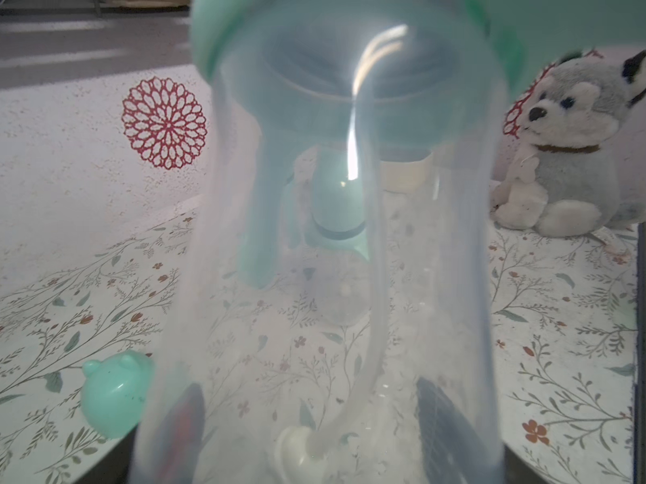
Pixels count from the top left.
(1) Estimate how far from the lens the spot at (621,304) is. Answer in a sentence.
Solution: I'd say 32.6cm.
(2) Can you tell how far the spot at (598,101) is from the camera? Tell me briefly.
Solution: Depth: 33.6cm.
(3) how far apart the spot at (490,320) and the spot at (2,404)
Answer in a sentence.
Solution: That's roughly 55.4cm.
